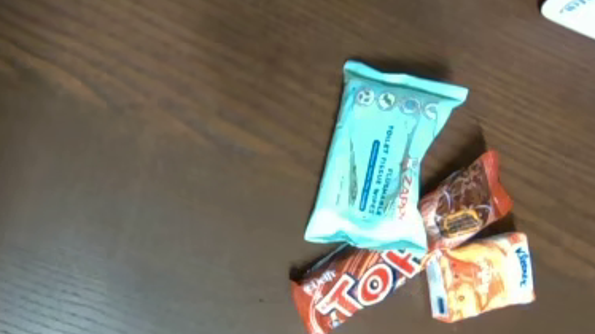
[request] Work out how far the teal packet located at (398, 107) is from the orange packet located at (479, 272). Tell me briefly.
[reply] Best guess: 5.2 in.
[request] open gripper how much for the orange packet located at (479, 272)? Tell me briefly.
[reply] I'd say 2.0 in.
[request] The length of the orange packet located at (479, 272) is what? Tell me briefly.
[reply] close to 2.9 in
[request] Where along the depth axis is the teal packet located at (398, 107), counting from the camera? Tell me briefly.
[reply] Close to 13.6 in.
